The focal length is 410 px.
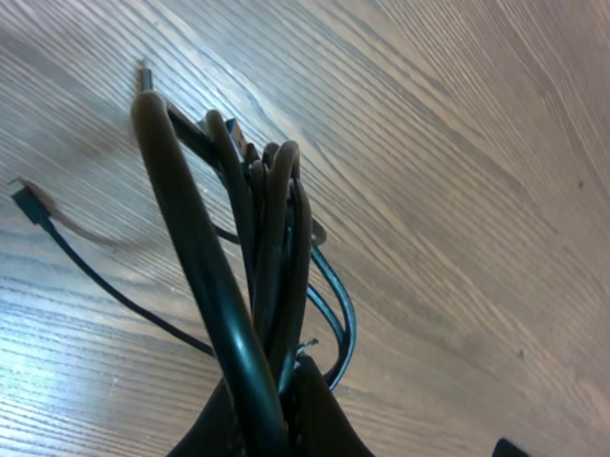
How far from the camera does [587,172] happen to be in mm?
524

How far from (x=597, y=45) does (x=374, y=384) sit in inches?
17.69

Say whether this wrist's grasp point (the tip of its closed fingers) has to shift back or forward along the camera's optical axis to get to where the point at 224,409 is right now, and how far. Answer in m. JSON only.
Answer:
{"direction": "back", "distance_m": 0.030}

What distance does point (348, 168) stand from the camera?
1.186ft

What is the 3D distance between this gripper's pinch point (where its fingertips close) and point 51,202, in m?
0.236

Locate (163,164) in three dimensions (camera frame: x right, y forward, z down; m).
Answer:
(-0.024, 0.068, -0.011)

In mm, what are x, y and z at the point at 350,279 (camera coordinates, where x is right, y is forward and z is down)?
(42, 392, 48)

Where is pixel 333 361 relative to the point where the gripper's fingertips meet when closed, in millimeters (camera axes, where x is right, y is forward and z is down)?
(33, 312, 96)

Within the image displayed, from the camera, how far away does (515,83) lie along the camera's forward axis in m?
0.430

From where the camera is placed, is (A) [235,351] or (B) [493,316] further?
(B) [493,316]

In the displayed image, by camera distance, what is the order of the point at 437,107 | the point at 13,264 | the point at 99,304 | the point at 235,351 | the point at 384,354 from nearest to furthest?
the point at 235,351 → the point at 13,264 → the point at 99,304 → the point at 437,107 → the point at 384,354

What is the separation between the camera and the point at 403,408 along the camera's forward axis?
0.474 m

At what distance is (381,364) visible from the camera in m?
0.440

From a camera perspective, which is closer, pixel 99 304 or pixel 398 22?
pixel 99 304

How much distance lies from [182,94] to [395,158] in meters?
0.197

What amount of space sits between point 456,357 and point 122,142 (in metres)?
0.430

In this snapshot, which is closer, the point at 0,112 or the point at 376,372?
the point at 0,112

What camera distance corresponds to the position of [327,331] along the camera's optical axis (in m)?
0.394

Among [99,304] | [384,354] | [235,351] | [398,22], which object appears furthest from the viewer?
[384,354]

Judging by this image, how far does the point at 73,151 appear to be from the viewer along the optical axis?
260 millimetres

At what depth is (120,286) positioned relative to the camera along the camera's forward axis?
0.295m

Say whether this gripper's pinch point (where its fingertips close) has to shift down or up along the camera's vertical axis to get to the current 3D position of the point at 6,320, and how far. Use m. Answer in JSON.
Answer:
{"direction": "down", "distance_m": 0.028}

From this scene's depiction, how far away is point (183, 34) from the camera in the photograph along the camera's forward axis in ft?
0.900

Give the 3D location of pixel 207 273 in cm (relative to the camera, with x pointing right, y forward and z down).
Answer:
(-1.5, 6.4, 0.7)

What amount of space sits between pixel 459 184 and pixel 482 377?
0.262 m

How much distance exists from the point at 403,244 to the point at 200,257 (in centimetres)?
36.6

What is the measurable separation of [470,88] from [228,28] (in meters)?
0.243
